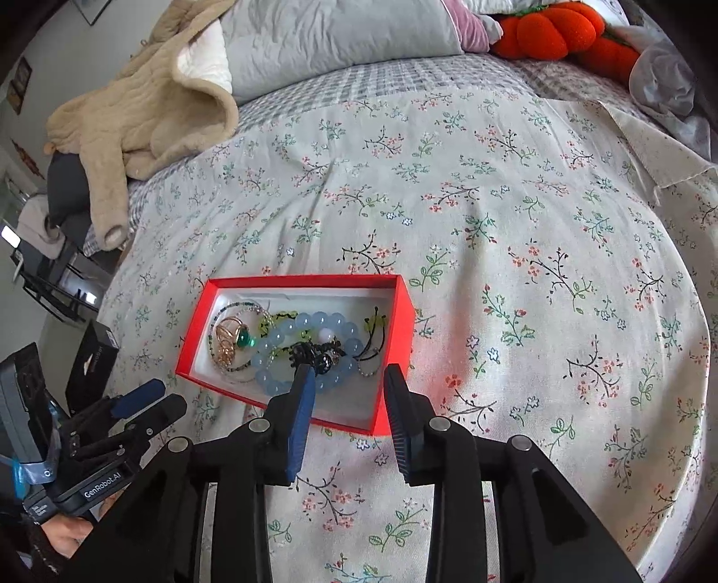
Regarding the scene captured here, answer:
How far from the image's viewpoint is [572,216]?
188mm

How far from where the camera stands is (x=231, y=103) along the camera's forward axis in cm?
40.5

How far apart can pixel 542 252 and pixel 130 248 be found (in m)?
0.85

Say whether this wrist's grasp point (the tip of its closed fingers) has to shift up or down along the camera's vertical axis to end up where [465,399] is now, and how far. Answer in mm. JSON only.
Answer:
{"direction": "down", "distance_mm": 28}

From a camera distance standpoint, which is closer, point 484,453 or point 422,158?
point 484,453

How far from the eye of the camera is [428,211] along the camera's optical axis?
245 mm

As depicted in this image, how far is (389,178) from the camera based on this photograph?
29.7 centimetres

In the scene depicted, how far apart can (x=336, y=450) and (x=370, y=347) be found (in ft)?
0.28

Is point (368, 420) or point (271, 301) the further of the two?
point (271, 301)

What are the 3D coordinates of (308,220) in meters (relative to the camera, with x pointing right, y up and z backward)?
(-0.046, 0.091, -0.292)

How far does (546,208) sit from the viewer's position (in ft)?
0.66

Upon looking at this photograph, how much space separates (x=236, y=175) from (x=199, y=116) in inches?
14.93

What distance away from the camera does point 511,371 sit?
165 millimetres

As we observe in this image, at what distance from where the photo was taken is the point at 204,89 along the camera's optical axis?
1.275 ft

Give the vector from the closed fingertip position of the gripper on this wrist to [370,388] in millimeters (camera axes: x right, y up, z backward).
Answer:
(10, -13, -24)

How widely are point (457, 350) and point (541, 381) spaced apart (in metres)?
0.07

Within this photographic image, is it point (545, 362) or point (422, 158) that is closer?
point (545, 362)

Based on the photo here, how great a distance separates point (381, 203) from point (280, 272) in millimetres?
126

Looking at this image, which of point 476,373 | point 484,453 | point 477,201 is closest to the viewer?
point 484,453

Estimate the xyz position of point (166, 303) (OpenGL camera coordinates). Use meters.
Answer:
(-0.263, 0.000, -0.330)

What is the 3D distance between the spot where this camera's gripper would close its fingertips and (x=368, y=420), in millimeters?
32

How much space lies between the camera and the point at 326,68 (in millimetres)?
493

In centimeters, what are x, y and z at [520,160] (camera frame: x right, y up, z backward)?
(20.7, 17.5, -25.8)

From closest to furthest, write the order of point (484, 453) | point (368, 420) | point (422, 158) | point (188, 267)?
point (484, 453) → point (368, 420) → point (422, 158) → point (188, 267)

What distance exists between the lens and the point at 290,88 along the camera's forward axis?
0.53 m

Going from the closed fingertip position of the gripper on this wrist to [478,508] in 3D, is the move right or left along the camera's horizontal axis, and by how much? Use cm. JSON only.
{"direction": "right", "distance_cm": 2.8}

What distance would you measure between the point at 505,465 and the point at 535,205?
0.24 metres
